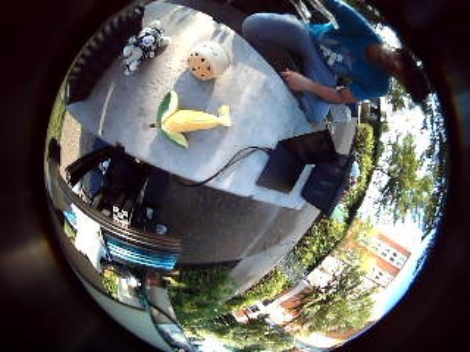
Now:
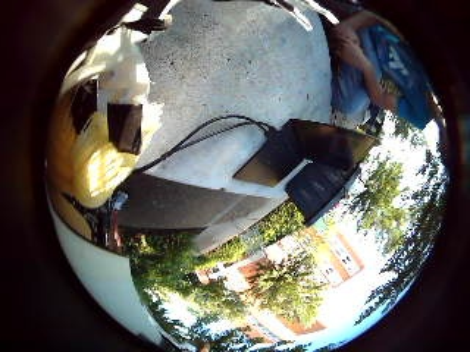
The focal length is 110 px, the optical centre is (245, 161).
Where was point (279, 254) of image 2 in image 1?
[323, 278]
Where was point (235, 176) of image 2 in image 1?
[258, 183]
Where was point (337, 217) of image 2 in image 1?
[373, 219]
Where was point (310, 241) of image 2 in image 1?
[353, 253]
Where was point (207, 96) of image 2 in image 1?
[236, 141]
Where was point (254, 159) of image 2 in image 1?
[266, 170]
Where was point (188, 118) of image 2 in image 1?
[230, 152]
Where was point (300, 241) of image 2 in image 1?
[343, 258]
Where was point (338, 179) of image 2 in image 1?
[339, 171]
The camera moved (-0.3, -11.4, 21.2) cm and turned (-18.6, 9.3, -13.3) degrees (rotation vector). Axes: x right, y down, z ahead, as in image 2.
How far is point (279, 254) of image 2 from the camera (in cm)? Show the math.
In image 1: (323, 278)
Lens distortion: too large to triangulate
Estimated depth: about 458.4 cm
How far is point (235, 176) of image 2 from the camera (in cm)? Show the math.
In image 1: (258, 183)
Lens distortion: small
With the camera's turn undone = (258, 183) rotated by (18.6, -9.3, 13.3) degrees = (239, 147)
Shift in y = 147 - 176 = -29 px
Pixels from centre = 147 - 161 = -14 px
Depth = (focal length * move down - pixels from centre * move ahead) / shift = (110 * (-11.4) - (-14) * 21.2) / (-29) = (-1254 - (-296.8)) / (-29) = -957.2 / (-29) = 33.0 cm
